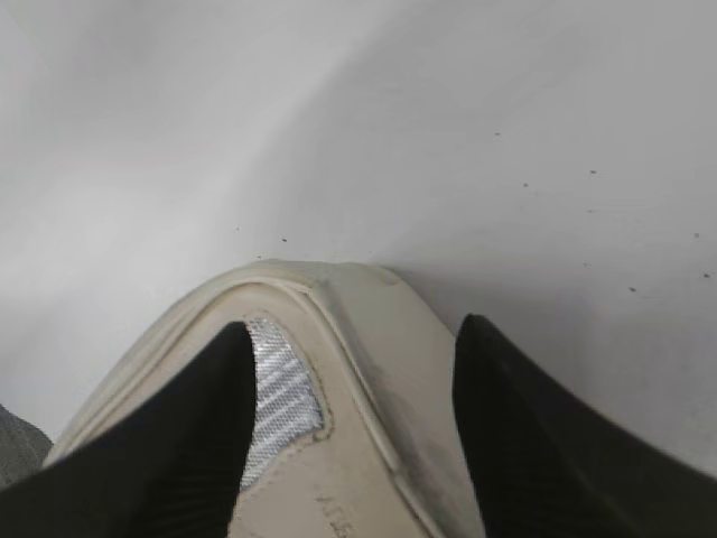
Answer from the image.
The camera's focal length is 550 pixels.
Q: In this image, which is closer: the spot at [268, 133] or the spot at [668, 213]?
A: The spot at [668, 213].
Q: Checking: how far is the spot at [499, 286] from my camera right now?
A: Roughly 27.7 cm.
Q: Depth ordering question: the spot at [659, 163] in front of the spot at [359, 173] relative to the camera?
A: Yes.
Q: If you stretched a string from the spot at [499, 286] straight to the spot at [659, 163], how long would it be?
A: Roughly 9.2 cm.
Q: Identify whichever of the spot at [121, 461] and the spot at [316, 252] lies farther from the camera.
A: The spot at [316, 252].
